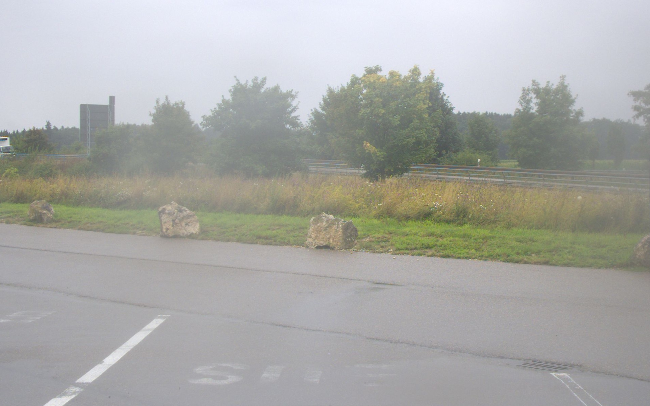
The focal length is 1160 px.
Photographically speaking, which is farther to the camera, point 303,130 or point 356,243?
point 303,130

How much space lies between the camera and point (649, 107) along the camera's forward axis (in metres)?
65.1

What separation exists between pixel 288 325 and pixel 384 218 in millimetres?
11438

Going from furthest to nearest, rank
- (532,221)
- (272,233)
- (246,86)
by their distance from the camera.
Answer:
(246,86), (272,233), (532,221)

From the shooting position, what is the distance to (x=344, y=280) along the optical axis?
51.7 feet

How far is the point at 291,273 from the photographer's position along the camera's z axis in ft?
54.7

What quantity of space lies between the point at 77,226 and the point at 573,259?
43.7ft

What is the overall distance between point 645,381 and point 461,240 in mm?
11100

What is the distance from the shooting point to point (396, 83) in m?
55.8

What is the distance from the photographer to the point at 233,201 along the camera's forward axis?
2680 cm

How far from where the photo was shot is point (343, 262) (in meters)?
18.1

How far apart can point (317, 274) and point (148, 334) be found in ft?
16.4

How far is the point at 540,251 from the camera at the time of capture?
18.1 meters

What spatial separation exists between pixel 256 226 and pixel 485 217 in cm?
494

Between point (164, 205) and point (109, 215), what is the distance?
1456mm

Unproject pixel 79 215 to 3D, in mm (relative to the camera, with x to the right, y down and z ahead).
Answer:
(-5910, 405, 28172)

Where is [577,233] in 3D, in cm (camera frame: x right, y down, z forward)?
(437, 59, 1988)

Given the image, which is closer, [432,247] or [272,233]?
[432,247]

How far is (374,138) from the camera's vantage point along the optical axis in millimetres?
57156

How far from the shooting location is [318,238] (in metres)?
20.5

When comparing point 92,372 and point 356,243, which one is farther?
point 356,243

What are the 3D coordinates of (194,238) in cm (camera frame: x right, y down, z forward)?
(-256, 77, 2314)

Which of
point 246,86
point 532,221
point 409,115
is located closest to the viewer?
point 532,221
